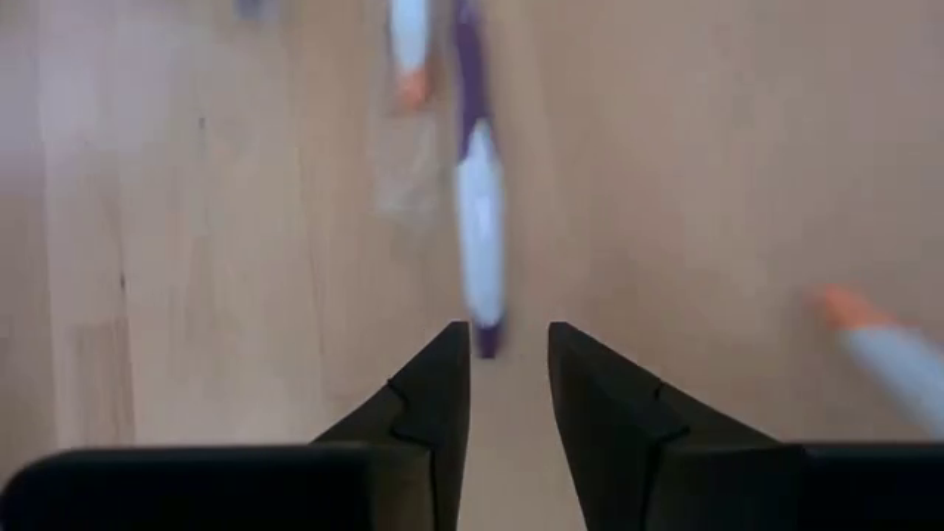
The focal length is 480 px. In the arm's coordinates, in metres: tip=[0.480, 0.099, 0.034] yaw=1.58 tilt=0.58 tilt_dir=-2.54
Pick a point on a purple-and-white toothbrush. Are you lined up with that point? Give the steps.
Purple-and-white toothbrush: pixel (480, 238)
Spot straight below the gripper: (548, 336)
Gap right in the image ≈ -0.022 m
Gap up in the image ≈ 0.031 m
Image right, in the arm's axes = (cos(yaw), sin(yaw)) = (cos(1.58), sin(1.58)) = (-0.009, 1.000)
Image up, in the arm's axes = (-sin(yaw), cos(yaw)) = (-1.000, -0.009)
Move = gap right * image right + gap up * image up = -0.022 * (-0.009, 1.000) + 0.031 * (-1.000, -0.009) = (-0.031, -0.022) m
Target = tip + move = (0.480, 0.099) + (-0.031, -0.022) = (0.449, 0.077) m
Length of the move = sqrt((-0.031)^2 + (-0.022)^2) = 0.038 m
Lined up (within 0.02 m)? 0.038 >= 0.02, so no
